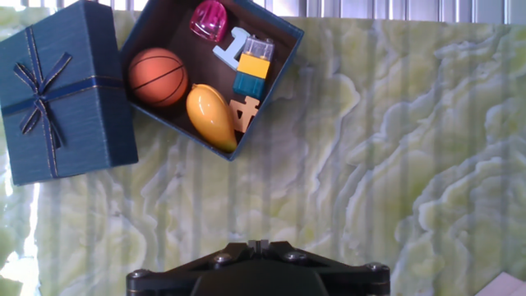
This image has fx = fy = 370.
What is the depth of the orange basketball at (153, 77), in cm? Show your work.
Physical size ≈ 5.7 cm
Edges: (129, 77), (187, 77)
Size in pixels = 187 - 129 = 58 px
Depth = focal length × physical size / size in pixels = 370 × 5.7 / 58 = 36.4 cm
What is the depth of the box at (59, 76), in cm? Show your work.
Physical size ≈ 15.0 cm
Edges: (49, 17), (77, 175)
Size in pixels = √((77 - 49)² + (175 - 17)²) = 160 px
Depth = focal length × physical size / size in pixels = 370 × 15.0 / 160 = 34.7 cm
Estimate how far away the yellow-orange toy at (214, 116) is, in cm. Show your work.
Physical size ≈ 4.3 cm
Edges: (195, 128), (229, 108)
Size in pixels = √((229 - 195)² + (128 - 108)²) = 39 px
Depth = focal length × physical size / size in pixels = 370 × 4.3 / 39 = 40.8 cm
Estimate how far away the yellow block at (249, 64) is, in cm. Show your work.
Physical size ≈ 3.1 cm
Edges: (239, 62), (267, 70)
Size in pixels = √((267 - 239)² + (70 - 62)²) = 29 px
Depth = focal length × physical size / size in pixels = 370 × 3.1 / 29 = 39.6 cm
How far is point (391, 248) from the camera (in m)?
0.435
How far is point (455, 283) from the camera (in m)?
0.437
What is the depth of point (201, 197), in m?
0.430
